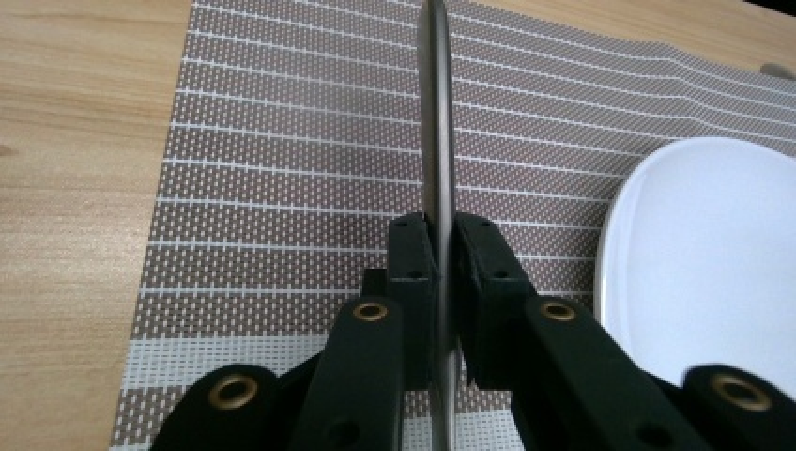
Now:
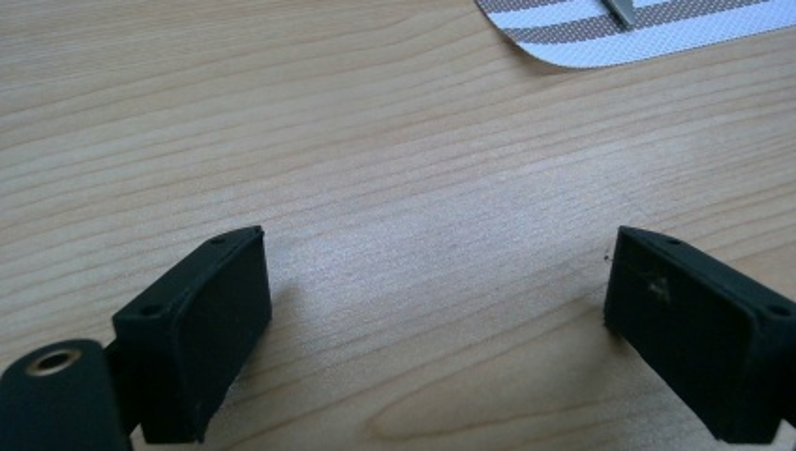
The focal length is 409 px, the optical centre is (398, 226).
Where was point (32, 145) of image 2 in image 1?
out of view
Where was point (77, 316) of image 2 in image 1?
out of view
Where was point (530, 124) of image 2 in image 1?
out of view
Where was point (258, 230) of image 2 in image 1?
on the gripper
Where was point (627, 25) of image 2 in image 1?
out of view
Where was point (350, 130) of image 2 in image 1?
out of view
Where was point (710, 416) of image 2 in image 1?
on the gripper
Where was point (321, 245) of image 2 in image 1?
out of view
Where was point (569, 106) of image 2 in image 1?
out of view
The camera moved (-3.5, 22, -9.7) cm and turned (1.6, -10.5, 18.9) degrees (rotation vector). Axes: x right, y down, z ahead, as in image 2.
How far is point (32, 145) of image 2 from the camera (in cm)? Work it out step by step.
In image 1: out of view, so can't triangulate
Estimated depth ≈ 12.6 cm
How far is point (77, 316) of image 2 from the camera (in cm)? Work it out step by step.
In image 1: out of view, so can't triangulate
Estimated depth ≈ 10.2 cm
